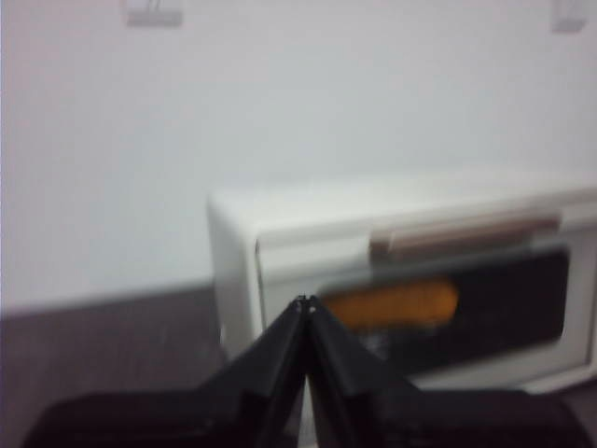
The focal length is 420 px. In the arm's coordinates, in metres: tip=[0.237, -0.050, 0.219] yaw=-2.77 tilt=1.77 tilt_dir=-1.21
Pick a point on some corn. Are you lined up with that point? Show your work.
Corn: at (392, 303)
Going straight down, the gripper lands: below the image
Offset right in the image ≈ 0.057 m
Offset up in the image ≈ 0.165 m
Image right, in the arm's axes = (cos(yaw), sin(yaw)) = (cos(-2.77), sin(-2.77)) = (-0.932, -0.363)
Image up, in the arm's axes = (-sin(yaw), cos(yaw)) = (0.363, -0.932)
Move = offset right × image right + offset up × image up = 0.057 × (-0.932, -0.363) + 0.165 × (0.363, -0.932) = (0.007, -0.174) m
Target = tip + move = (0.237, -0.050) + (0.007, -0.174) = (0.244, -0.224) m
Distance to move = √(0.007² + (-0.174)²) = 0.174 m
Lined up (within 0.02 m)? 0.174 ≥ 0.02, so no
